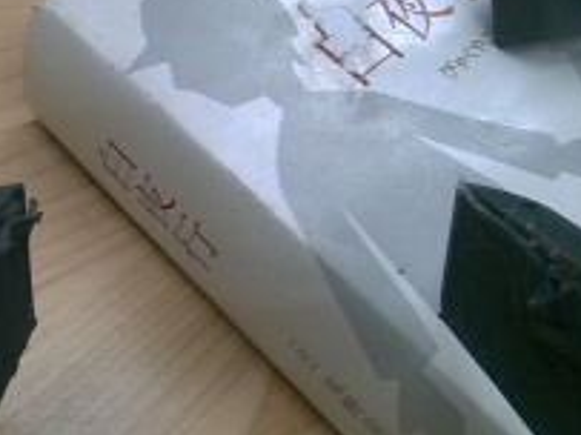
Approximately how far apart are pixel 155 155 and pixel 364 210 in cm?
4.6

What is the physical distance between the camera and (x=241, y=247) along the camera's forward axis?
0.133m

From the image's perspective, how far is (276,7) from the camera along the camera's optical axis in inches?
6.09

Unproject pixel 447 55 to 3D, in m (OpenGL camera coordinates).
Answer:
(0.037, 0.039, -0.158)

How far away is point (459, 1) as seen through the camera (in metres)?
0.170

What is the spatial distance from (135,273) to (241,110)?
0.158 feet

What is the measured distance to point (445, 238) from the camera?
12.4cm

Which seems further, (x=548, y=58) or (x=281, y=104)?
(x=548, y=58)

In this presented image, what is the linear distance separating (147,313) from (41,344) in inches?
1.04

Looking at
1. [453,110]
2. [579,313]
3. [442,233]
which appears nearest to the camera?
[579,313]

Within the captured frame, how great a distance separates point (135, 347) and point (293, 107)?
0.214ft

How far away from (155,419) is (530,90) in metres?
0.115

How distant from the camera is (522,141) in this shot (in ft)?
0.489

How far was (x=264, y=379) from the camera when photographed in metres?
0.148

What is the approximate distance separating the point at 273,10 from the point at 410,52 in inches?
1.36

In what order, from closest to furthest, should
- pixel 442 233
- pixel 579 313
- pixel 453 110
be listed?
1. pixel 579 313
2. pixel 442 233
3. pixel 453 110

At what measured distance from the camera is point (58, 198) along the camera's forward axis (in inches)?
6.06

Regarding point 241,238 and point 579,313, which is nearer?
point 579,313

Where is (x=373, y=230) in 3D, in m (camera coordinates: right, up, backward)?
(0.016, -0.002, -0.133)

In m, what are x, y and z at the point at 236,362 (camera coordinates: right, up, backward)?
(-0.013, -0.034, -0.148)

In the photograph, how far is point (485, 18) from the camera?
170 millimetres

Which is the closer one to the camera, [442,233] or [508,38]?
[442,233]

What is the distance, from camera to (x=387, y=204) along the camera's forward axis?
0.437ft
